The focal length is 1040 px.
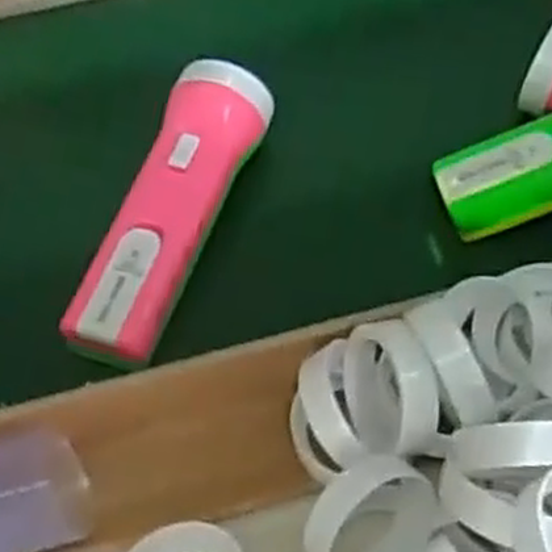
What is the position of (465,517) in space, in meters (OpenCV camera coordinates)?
(0.066, 0.084, 0.369)

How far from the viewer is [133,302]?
0.473 m

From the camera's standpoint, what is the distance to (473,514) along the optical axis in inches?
14.48

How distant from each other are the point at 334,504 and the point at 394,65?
42.1cm

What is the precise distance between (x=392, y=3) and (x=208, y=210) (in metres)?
0.283

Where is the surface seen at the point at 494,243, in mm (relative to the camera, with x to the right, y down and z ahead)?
(114, -17, 538)

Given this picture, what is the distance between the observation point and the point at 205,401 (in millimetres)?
443

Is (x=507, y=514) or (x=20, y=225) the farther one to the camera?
(x=20, y=225)

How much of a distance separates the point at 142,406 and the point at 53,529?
0.060 metres

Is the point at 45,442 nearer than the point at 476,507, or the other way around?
the point at 476,507

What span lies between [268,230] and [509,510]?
0.861 ft

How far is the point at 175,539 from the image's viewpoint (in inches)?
16.39

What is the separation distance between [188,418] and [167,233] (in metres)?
0.092

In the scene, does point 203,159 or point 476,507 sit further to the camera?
point 203,159

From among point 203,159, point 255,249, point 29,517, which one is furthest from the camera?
point 255,249

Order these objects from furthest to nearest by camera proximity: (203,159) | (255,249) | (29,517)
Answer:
(255,249)
(203,159)
(29,517)

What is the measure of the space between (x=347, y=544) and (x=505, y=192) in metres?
0.186

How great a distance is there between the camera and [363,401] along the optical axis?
43.0cm

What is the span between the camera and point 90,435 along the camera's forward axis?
437mm

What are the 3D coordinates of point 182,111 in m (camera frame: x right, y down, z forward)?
(-0.049, -0.085, 0.532)

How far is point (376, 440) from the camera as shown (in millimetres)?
420

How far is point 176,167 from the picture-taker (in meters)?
0.506
